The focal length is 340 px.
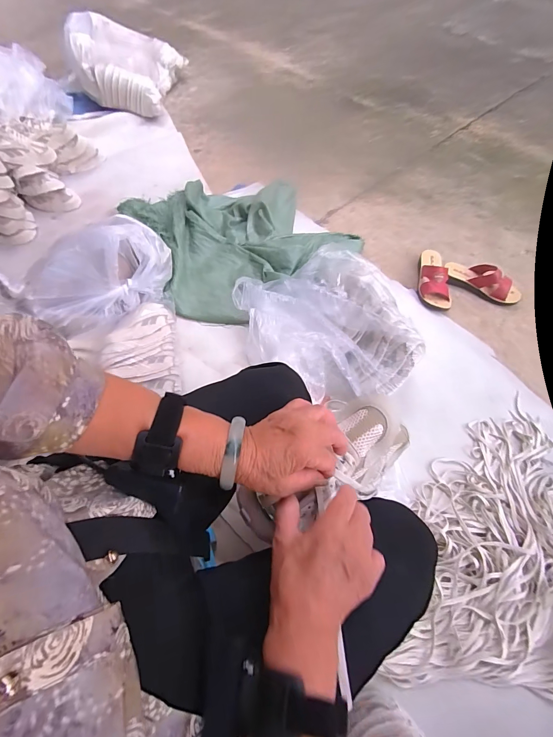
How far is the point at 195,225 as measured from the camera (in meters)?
1.102

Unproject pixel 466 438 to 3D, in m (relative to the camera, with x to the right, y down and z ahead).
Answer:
(0.462, 0.170, 0.816)

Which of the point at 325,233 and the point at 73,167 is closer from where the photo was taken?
the point at 325,233

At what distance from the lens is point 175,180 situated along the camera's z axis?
1319mm

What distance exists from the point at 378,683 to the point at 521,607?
295mm

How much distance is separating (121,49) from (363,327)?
174.5 cm

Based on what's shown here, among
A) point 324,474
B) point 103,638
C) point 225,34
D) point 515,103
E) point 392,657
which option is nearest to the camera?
point 103,638

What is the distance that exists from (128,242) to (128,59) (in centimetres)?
138.2

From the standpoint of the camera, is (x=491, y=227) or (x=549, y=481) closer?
(x=549, y=481)

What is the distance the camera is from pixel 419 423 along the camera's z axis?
0.837 meters

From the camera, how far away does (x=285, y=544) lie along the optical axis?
0.284 m

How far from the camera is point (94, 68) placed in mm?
1399

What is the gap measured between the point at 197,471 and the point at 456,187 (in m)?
1.519

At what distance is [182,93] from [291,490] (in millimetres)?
2102

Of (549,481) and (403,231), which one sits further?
(403,231)

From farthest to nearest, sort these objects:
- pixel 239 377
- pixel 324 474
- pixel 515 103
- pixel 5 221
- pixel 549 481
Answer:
pixel 515 103
pixel 5 221
pixel 549 481
pixel 239 377
pixel 324 474

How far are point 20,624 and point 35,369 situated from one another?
0.148 m

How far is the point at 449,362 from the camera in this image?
90.6 cm

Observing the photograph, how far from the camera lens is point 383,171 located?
4.450 feet

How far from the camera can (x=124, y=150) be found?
1.390 metres

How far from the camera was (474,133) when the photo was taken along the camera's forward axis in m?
1.540

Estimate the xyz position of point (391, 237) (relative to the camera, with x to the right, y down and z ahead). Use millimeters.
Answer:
(397, -453, 1159)

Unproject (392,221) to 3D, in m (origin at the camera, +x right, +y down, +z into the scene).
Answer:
(0.418, -0.526, 1.206)
